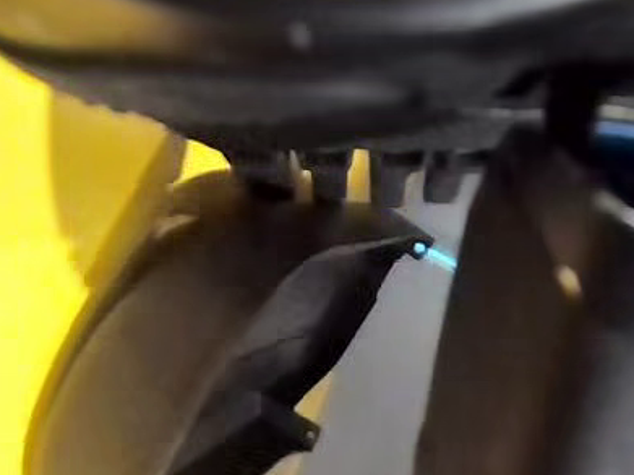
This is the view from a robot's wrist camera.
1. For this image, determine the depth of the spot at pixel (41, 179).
3.9 inches
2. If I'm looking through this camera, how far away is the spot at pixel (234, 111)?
2.4 inches
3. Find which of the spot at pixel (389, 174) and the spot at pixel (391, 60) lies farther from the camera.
the spot at pixel (389, 174)
